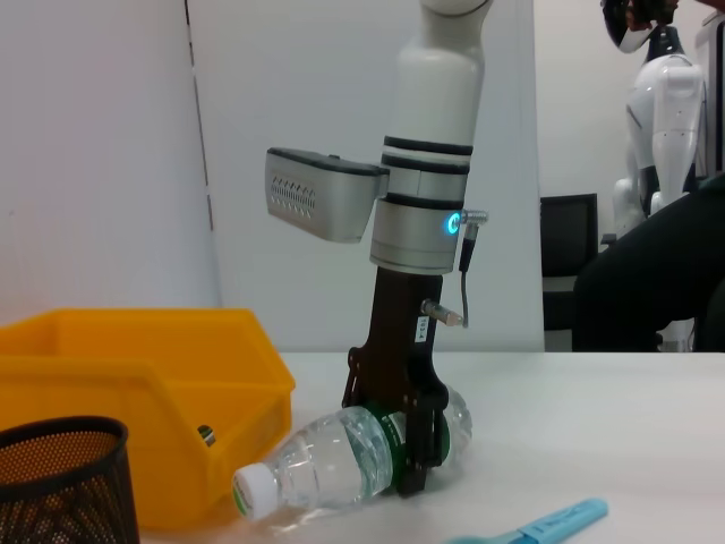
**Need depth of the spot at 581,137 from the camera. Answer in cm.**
240.3

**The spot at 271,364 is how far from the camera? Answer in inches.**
21.1

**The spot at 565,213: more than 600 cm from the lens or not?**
no

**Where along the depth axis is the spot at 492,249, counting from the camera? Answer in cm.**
76.5

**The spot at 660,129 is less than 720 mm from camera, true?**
no

